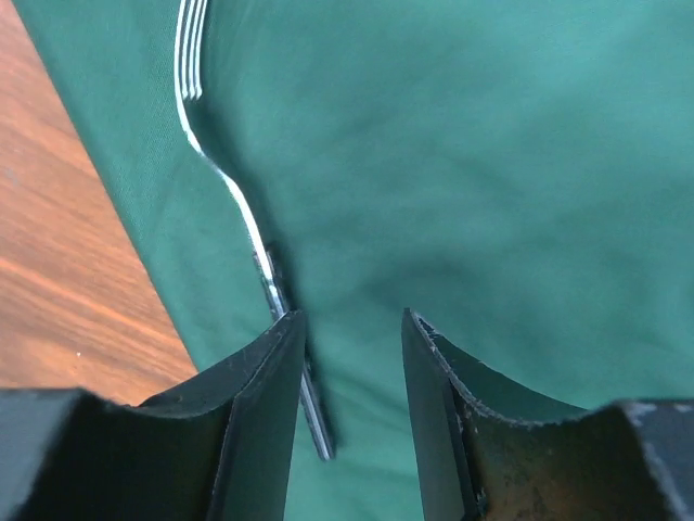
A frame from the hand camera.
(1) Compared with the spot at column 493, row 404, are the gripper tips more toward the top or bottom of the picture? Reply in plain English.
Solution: The gripper tips are nearer the top of the picture than the spot at column 493, row 404.
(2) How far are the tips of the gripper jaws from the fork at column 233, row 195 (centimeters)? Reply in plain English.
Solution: The fingertips are 7.1 centimeters from the fork at column 233, row 195.
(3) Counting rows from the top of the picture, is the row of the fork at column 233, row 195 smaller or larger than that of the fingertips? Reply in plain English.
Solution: The row number is smaller for the fork at column 233, row 195.
